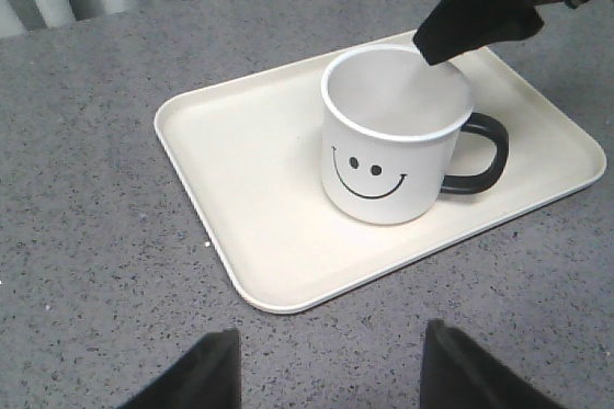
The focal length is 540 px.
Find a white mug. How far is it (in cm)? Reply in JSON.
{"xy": [398, 110], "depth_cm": 38.1}
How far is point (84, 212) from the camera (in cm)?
37.3
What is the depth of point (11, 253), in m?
0.349
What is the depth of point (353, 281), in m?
0.334
